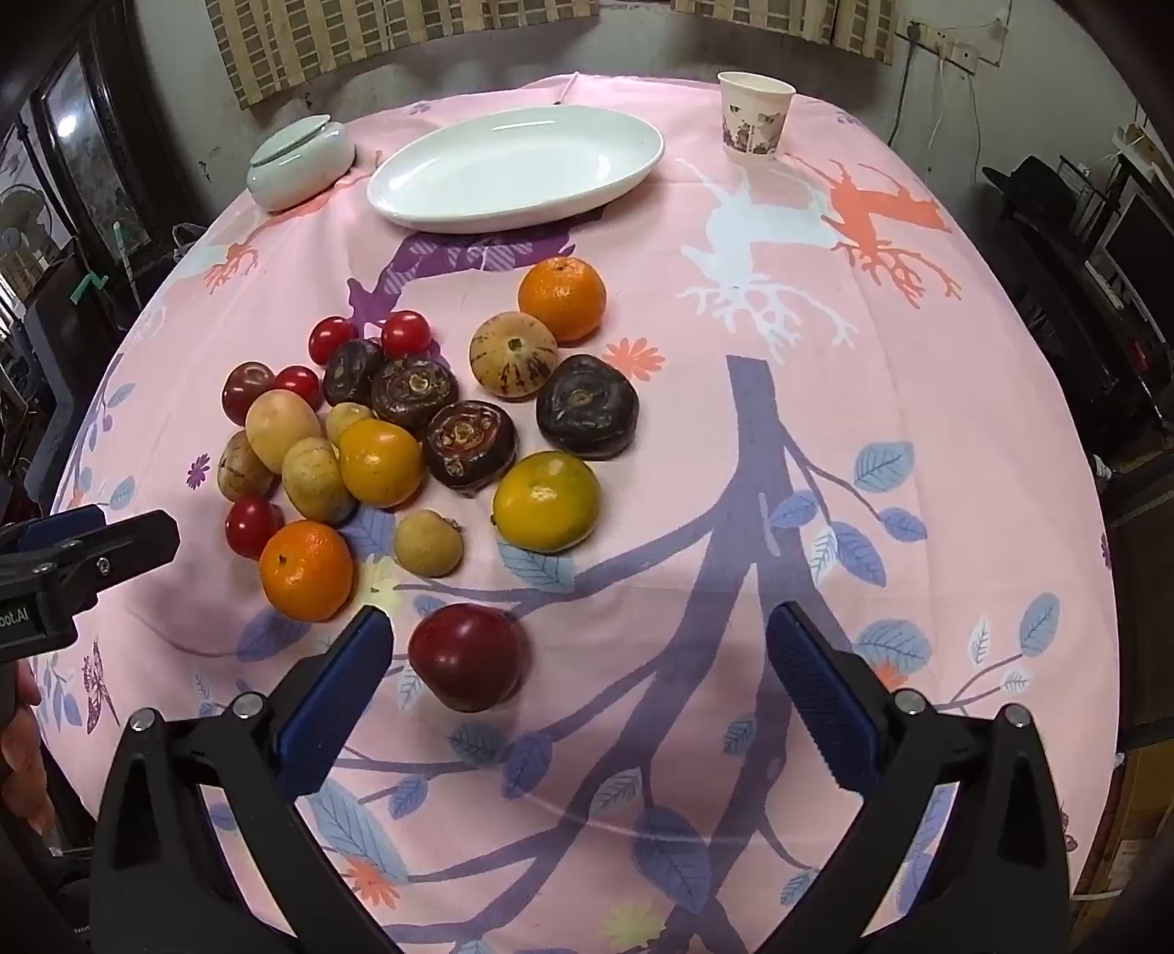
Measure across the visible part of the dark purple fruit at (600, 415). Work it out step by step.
True size ≈ 4.7 cm
Edge pixels: (542, 386), (634, 432)
Apparent size = sqrt((634 - 542)^2 + (432 - 386)^2) = 103 px
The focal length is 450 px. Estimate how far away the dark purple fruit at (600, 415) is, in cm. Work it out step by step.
Distance from the camera = focal length * true size / apparent size = 450 * 4.7 / 103 = 20.5 cm
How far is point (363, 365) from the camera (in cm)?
21.1
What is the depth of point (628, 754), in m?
0.146
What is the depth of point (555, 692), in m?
0.159
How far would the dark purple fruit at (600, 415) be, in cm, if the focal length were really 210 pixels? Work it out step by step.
Distance from the camera = focal length * true size / apparent size = 210 * 4.7 / 103 = 9.6 cm
